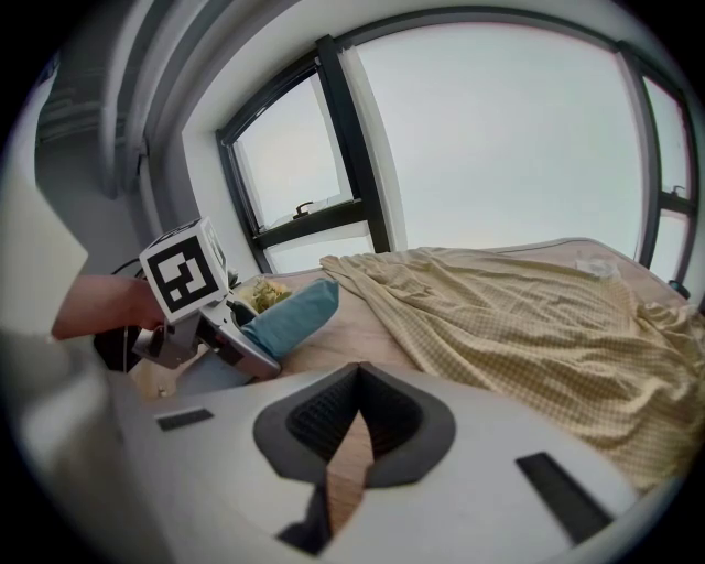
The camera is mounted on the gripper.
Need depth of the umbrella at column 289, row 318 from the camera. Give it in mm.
200

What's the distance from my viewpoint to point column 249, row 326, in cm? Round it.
18

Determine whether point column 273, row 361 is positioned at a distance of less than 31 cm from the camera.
yes

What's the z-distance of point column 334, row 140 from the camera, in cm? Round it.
66

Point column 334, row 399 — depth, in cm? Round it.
7

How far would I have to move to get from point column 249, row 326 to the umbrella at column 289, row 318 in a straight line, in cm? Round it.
5

